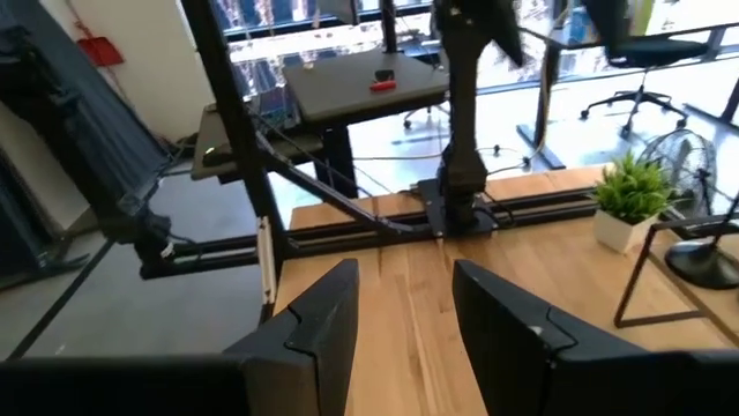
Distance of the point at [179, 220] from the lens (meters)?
About 2.61m.
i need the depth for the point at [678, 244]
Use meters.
It's roughly 0.43m from the lens.
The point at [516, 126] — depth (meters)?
The camera is 3.11m from the point at [516, 126].
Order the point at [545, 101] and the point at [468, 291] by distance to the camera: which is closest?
The point at [468, 291].
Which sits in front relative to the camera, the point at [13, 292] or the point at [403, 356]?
The point at [403, 356] is closer.
